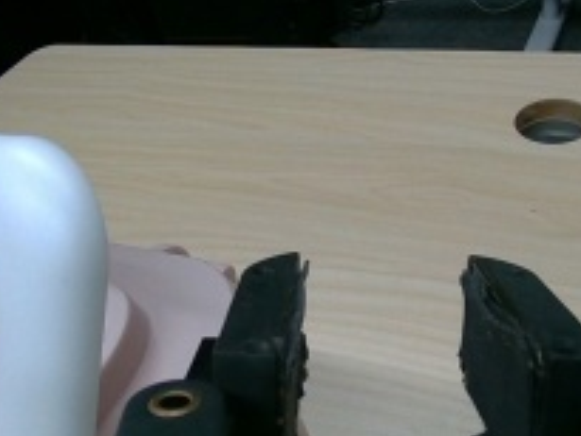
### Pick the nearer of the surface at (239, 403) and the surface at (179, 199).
The surface at (239, 403).

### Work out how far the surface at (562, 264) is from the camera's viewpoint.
12.2 inches.

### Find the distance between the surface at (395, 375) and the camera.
11.4 inches.

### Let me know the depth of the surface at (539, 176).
14.2 inches.

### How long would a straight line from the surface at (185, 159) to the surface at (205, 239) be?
3.6 inches.

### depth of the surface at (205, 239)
15.6 inches.

